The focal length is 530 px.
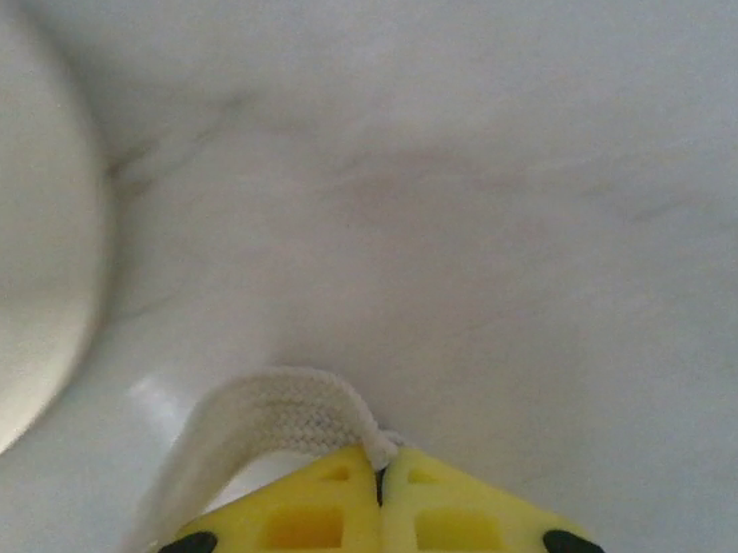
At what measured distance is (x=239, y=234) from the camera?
0.09 m

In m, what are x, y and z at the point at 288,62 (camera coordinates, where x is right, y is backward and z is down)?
(-0.013, -0.086, -0.035)

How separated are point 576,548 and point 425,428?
0.116ft

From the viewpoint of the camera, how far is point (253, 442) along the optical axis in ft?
0.32

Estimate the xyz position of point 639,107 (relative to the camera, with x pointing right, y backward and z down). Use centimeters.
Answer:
(4.2, -8.0, -2.6)

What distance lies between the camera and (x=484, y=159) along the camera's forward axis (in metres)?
0.08

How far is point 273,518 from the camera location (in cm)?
6.9

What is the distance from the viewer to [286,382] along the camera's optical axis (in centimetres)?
9.4

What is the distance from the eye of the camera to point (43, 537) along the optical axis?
0.346 feet

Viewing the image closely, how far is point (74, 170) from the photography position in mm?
91

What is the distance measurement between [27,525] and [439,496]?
0.09 metres

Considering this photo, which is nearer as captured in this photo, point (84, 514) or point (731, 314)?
point (731, 314)

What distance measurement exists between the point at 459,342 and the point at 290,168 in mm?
41

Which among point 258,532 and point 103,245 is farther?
point 103,245

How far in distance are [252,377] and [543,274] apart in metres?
0.05

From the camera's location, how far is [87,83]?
0.298 ft

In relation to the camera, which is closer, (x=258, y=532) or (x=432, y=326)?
(x=258, y=532)

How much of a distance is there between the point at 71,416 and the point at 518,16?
0.350ft

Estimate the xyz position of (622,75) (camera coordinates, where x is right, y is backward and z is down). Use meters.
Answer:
(0.039, -0.080, -0.031)

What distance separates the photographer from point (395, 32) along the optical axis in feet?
0.27

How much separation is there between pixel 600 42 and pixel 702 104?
18 mm
